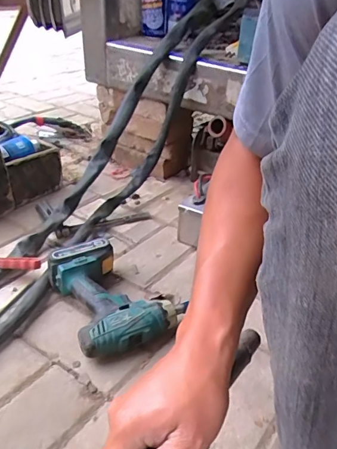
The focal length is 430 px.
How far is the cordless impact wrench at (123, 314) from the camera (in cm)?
67.4
